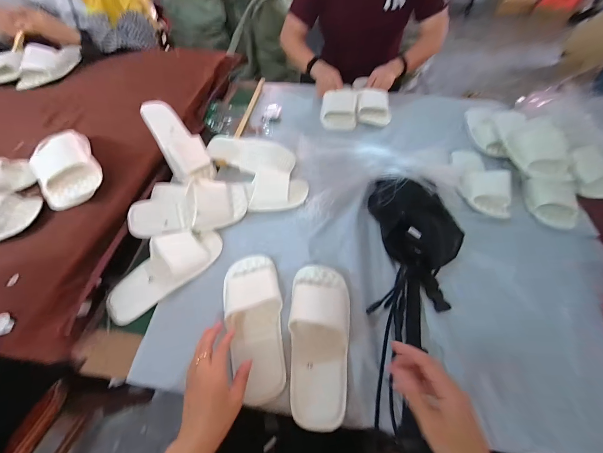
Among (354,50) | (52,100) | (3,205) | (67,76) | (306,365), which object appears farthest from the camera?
(354,50)

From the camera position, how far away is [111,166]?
0.573 meters

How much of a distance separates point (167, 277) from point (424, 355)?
1.432 ft

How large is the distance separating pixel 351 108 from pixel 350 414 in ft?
2.578

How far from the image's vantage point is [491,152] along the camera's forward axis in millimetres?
730

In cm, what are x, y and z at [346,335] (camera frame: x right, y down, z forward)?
(7.3, 17.8, 42.6)

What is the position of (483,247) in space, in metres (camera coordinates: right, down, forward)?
(0.373, 0.044, 0.536)

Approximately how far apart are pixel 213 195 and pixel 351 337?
393 mm

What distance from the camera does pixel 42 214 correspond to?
0.483 meters

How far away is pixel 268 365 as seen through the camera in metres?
0.417

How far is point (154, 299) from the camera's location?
477 mm

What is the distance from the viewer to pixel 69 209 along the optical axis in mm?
492

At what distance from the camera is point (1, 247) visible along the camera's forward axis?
0.448m

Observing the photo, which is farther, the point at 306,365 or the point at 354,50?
the point at 354,50

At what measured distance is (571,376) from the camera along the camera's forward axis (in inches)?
16.04

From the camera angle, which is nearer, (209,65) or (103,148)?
(103,148)

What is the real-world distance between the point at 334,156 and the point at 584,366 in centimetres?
61.4

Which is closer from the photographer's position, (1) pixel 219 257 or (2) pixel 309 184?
(1) pixel 219 257

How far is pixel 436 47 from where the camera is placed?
988 mm

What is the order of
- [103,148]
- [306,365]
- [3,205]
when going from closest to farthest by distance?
[306,365]
[3,205]
[103,148]

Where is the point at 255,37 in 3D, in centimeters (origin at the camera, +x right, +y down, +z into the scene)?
(-32.5, -134.7, 187.5)

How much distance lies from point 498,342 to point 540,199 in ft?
1.366

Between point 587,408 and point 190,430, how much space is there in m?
0.561
